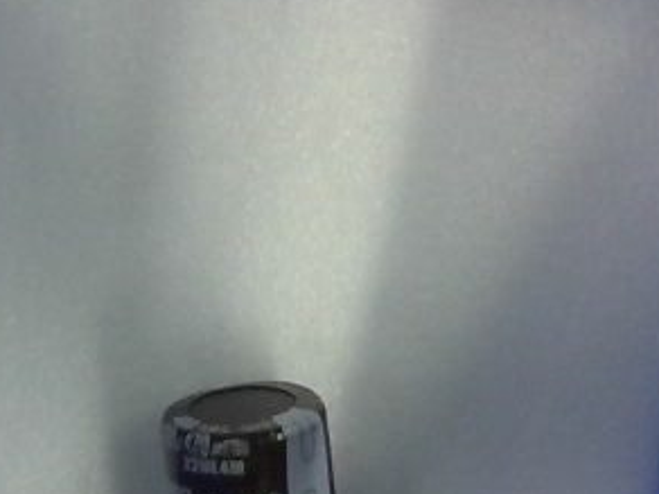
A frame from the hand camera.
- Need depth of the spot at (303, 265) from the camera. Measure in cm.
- 21 cm
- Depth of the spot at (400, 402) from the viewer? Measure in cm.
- 21 cm
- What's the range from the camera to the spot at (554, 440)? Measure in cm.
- 22 cm
